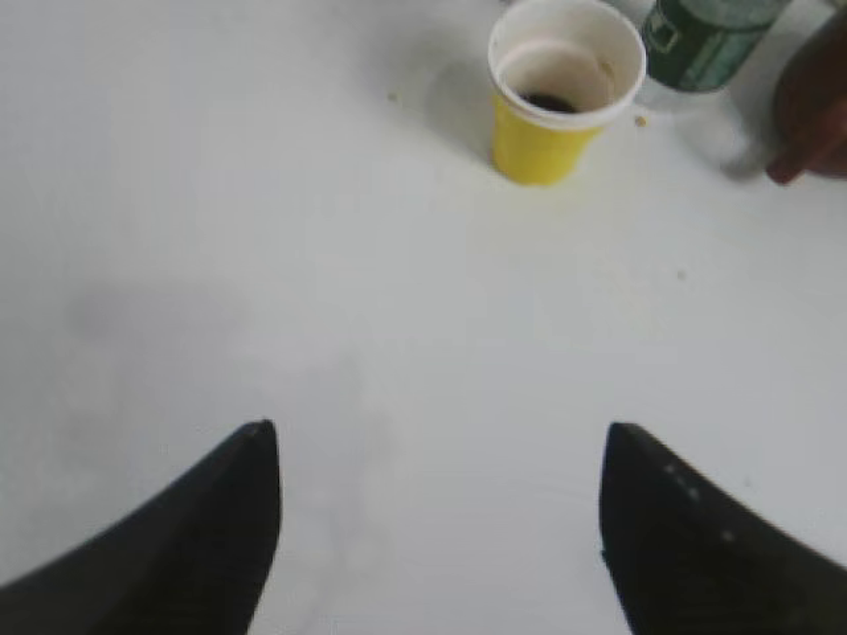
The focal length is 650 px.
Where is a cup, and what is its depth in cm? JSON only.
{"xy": [565, 58], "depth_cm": 31.8}
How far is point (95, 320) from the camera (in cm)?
32.7
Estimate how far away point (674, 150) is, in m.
0.371
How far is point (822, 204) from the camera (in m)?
0.358
